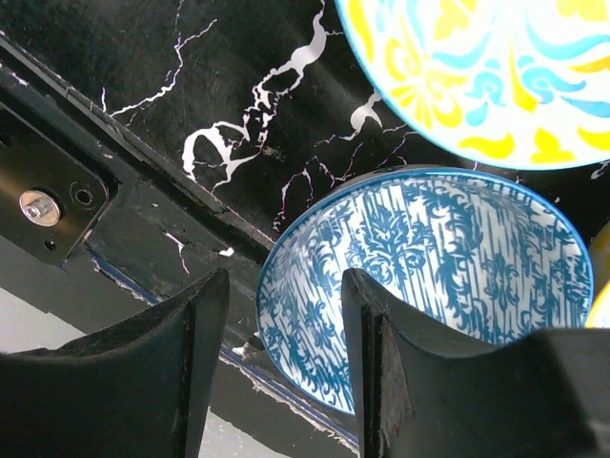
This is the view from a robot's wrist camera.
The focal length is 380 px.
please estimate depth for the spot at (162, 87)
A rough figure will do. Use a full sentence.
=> From where the picture was taken, the spot at (162, 87) is about 158 mm away.
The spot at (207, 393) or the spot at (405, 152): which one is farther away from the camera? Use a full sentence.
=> Between the spot at (207, 393) and the spot at (405, 152), the one lying at greater depth is the spot at (405, 152).
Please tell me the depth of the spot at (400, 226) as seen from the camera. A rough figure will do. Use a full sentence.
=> From the viewpoint of this photo, the spot at (400, 226) is 169 mm away.
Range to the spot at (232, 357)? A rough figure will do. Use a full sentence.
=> By my estimate, the spot at (232, 357) is 235 mm from the camera.
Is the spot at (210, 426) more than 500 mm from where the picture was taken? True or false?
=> False
